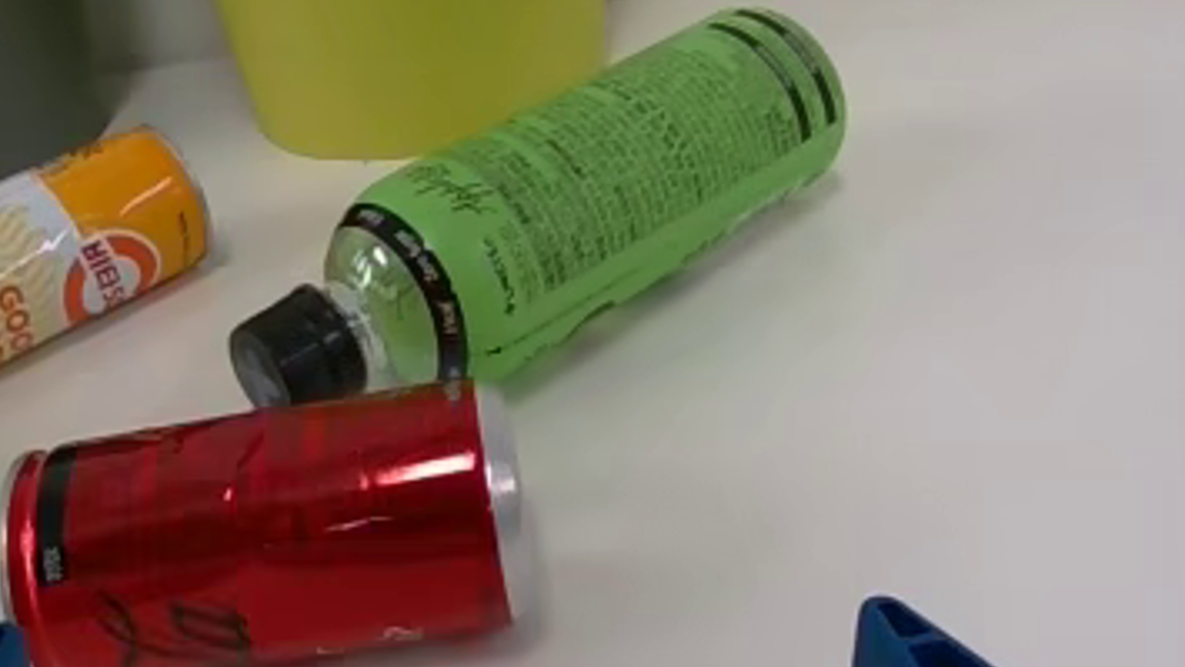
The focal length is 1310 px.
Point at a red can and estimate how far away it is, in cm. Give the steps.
Location: (265, 538)
Endpoints: (4, 580), (518, 498)
Size in pixels = sqrt((518 - 4)^2 + (580 - 498)^2) = 520 px
Actual size: about 10.3 cm
Depth = focal length * actual size / size in pixels = 1310 * 10.3 / 520 = 25.9 cm
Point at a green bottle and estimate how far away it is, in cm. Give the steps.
Location: (502, 248)
Endpoints: (487, 133), (586, 315)
Size in pixels = sqrt((586 - 487)^2 + (315 - 133)^2) = 207 px
Actual size: about 5.6 cm
Depth = focal length * actual size / size in pixels = 1310 * 5.6 / 207 = 35.4 cm
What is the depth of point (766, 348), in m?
0.36
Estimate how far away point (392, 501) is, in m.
0.26
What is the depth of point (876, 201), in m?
0.43
